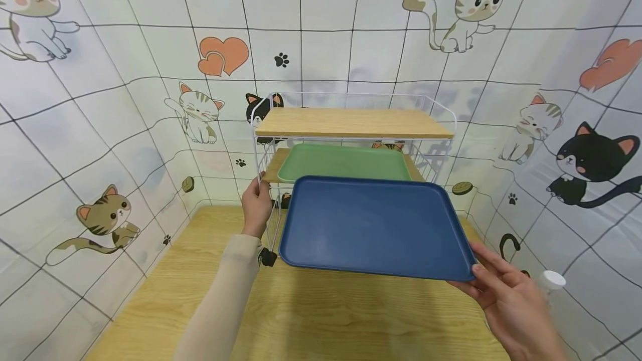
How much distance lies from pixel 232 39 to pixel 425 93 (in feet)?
1.598

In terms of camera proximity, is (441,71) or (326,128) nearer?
(326,128)

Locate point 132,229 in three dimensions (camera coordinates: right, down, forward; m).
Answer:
(-0.447, 0.128, 0.576)

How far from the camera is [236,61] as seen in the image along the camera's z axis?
1.845ft

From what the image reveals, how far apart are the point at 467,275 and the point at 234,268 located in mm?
370

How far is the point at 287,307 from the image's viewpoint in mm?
580

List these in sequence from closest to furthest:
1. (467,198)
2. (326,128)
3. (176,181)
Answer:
1. (326,128)
2. (176,181)
3. (467,198)

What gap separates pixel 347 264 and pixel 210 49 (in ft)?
1.924

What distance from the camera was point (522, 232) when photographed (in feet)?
1.908

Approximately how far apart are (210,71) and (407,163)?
546mm

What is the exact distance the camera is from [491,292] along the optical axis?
0.328 metres

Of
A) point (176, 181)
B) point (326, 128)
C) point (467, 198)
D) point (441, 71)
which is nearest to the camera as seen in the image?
point (326, 128)

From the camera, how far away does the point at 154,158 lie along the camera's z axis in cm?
62.7

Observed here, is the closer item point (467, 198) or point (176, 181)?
point (176, 181)

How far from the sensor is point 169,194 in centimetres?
70.2

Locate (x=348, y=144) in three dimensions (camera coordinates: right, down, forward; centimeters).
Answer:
(9.4, -12.2, 71.2)

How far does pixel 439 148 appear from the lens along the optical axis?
2.390ft

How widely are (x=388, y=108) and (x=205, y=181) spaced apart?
65.5 cm

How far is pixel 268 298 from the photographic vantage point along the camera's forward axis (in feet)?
1.969

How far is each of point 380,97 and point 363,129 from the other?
0.646 ft

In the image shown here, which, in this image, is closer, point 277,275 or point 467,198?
point 277,275

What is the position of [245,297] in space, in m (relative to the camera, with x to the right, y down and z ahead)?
(-0.122, 0.219, 0.404)

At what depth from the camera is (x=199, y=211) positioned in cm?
86.1
